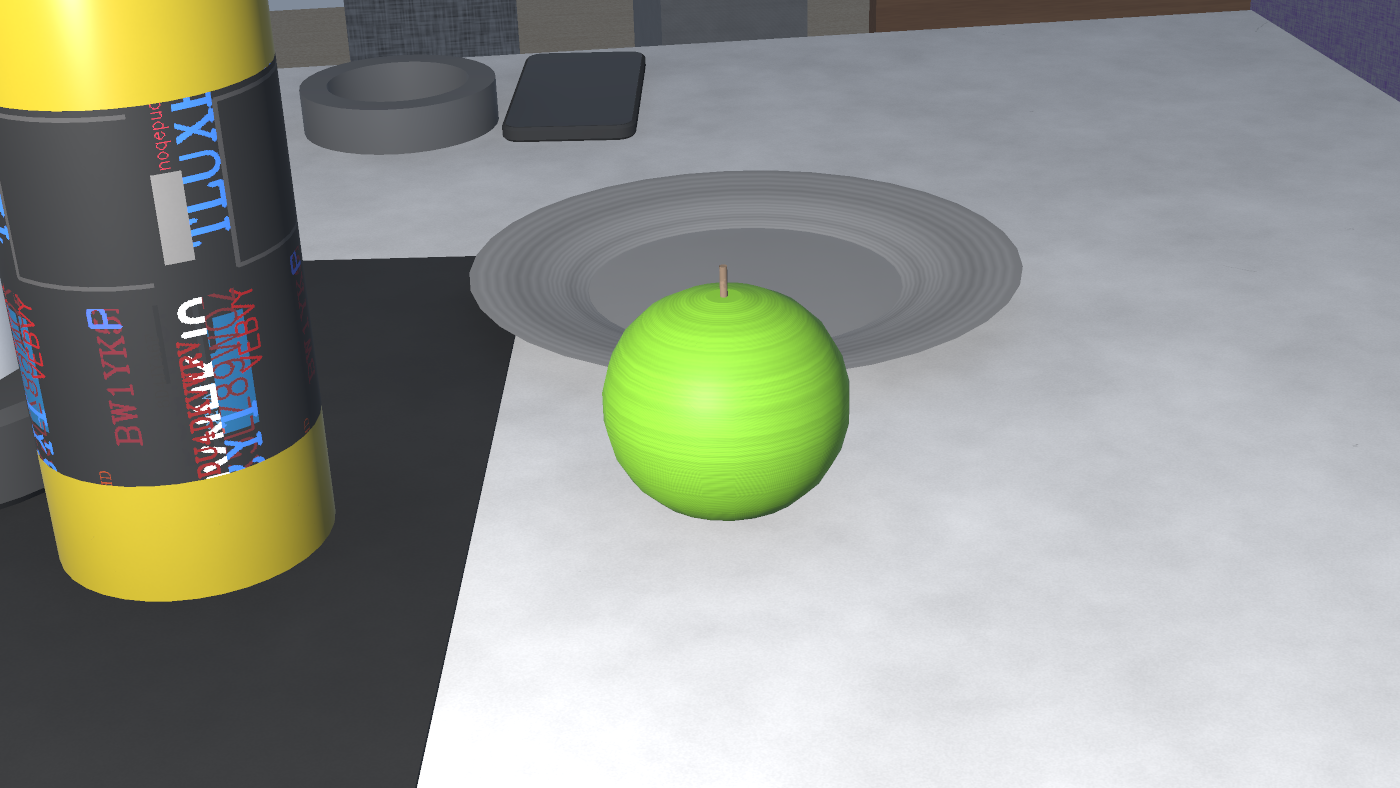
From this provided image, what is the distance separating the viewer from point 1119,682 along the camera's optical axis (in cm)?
51.0

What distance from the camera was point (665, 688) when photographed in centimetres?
51.4

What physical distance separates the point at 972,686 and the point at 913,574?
6.1 cm

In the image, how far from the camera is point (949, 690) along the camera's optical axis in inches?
20.05

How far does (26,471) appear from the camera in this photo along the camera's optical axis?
612 millimetres

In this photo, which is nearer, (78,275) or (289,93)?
(78,275)

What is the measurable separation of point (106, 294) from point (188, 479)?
2.45 inches

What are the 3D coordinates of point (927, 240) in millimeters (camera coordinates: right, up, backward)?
(98, 66, -785)

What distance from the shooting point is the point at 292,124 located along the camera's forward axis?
1001 mm

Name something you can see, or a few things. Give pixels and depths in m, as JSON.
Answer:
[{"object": "plate", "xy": [768, 235], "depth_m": 0.813}]

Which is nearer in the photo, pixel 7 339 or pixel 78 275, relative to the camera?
pixel 78 275

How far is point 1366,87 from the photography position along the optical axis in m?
1.007

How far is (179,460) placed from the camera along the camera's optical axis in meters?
0.540

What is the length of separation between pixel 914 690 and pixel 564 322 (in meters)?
0.259

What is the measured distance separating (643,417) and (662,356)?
0.020m

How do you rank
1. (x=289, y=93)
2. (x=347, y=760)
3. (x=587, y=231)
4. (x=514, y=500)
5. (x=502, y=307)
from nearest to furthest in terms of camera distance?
(x=347, y=760), (x=514, y=500), (x=502, y=307), (x=587, y=231), (x=289, y=93)

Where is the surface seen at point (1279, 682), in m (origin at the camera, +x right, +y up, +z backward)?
(0.161, -0.080, -0.508)

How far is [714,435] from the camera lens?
0.555 meters
